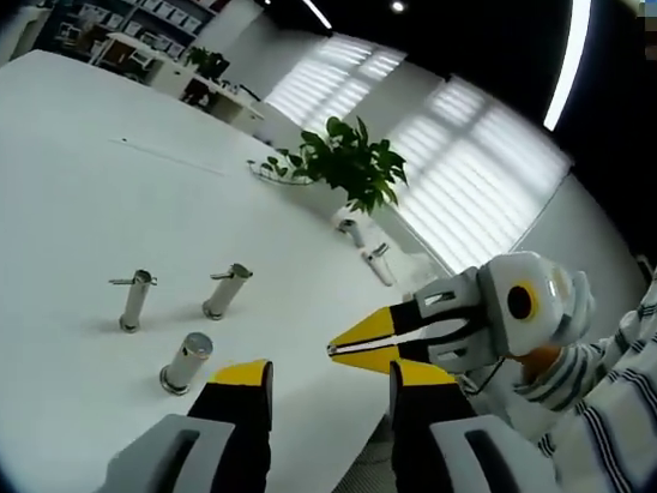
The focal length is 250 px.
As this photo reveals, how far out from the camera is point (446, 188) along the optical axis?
2.226m

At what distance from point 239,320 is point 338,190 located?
64.2 centimetres

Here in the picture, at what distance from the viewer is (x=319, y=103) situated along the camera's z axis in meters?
3.078

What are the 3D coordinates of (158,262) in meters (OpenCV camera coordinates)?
(-0.184, 0.016, 0.231)

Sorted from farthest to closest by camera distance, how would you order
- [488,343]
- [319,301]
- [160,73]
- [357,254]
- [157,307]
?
[160,73] > [357,254] > [319,301] > [157,307] > [488,343]

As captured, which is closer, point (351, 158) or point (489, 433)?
point (489, 433)

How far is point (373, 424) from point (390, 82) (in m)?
3.296

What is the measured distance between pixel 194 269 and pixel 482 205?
2437mm

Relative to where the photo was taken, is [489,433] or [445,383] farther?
[445,383]

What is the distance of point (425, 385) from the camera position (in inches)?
3.15

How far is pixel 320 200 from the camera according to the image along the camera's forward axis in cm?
85.2

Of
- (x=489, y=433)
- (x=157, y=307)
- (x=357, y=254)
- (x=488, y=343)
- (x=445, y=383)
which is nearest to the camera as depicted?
(x=489, y=433)

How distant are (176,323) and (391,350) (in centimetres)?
18.8

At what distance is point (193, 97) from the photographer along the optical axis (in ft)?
9.575

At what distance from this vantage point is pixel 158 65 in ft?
5.830

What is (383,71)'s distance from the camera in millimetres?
2677

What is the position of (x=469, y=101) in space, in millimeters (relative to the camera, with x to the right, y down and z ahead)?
(1517, -1574, 2107)

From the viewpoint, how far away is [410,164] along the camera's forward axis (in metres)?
2.408

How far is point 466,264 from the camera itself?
6.913 feet

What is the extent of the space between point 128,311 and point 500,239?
252.9 cm

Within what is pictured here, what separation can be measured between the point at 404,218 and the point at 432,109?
50.59 inches

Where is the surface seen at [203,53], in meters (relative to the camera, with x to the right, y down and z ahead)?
(-1.485, -2.319, 2.100)

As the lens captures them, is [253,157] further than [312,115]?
No
